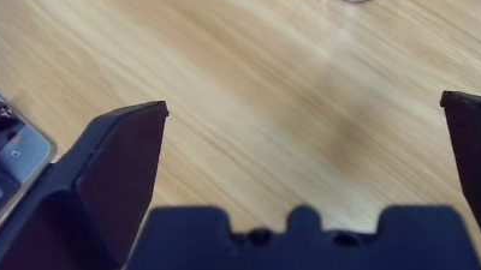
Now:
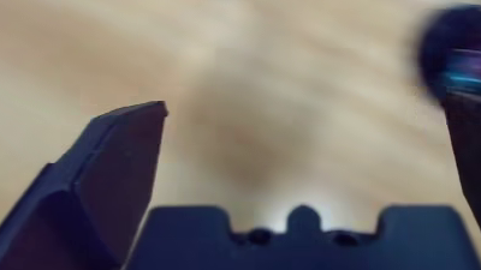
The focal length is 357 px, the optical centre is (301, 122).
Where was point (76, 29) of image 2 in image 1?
[222, 18]
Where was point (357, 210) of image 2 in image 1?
hidden
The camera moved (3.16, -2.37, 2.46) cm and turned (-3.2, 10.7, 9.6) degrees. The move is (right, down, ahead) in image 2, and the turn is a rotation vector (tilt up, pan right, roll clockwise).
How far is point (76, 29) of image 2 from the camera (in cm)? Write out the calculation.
In image 1: (222, 18)
Lens distortion: small
With the camera's turn undone = (222, 18) rotated by (3.2, -10.7, -9.6) degrees = (126, 10)
Shift in x = 126 − 76 = 50 px
Pixels from centre = 126 − 301 = -175 px
Depth = (focal length × move right − pixels from centre × move ahead) / shift = (357 × 3.16 − (-175) × 2.46) / 50 = (1128.12 − (-430.5)) / 50 = 1558.62 / 50 = 31.2 cm
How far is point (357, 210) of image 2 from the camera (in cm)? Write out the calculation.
In image 1: hidden, so can't triangulate
Depth by eye ≈ 30.6 cm
